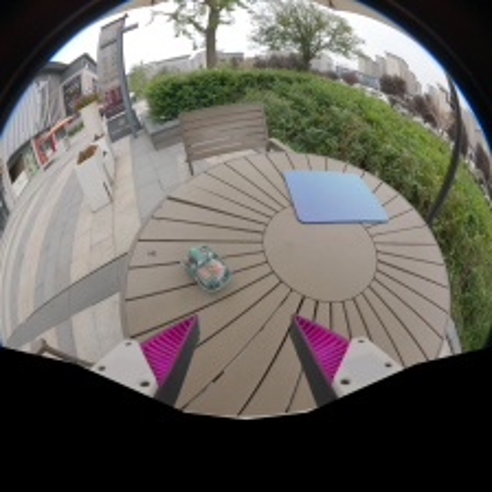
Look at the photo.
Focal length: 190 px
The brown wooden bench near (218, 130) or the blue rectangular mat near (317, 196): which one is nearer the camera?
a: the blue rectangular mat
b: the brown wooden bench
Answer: a: the blue rectangular mat
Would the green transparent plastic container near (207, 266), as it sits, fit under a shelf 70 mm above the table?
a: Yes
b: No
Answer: a: Yes
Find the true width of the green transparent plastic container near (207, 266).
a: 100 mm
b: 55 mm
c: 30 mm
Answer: b: 55 mm
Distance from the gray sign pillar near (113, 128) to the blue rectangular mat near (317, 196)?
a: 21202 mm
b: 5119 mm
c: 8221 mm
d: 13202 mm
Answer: b: 5119 mm
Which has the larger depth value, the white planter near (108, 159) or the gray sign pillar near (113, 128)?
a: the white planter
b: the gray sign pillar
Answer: b: the gray sign pillar
